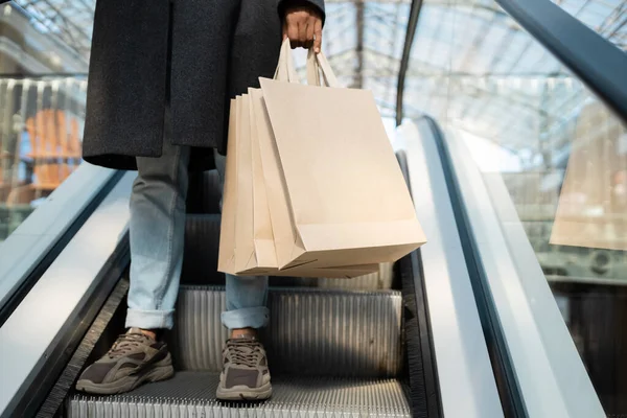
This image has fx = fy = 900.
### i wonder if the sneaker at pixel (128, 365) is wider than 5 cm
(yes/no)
Yes.

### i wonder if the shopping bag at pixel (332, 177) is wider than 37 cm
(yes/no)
No.

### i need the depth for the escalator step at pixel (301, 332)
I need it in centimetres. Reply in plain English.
In this image, the depth of the escalator step at pixel (301, 332) is roughly 218 cm.

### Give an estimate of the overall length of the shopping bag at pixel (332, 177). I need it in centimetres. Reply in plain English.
The estimated length of the shopping bag at pixel (332, 177) is 44 cm.

